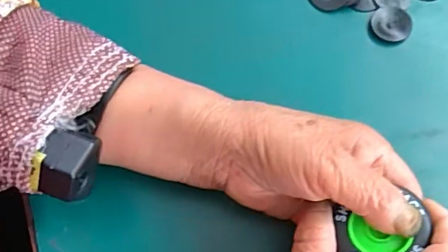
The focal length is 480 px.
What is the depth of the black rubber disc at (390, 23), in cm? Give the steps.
Endpoints: (368, 25), (412, 25)
Real size ≈ 3.0 cm
Size in the image = 412 − 368 = 44 px
Depth = focal length × real size / size in the image = 480 × 3.0 / 44 = 32.7 cm
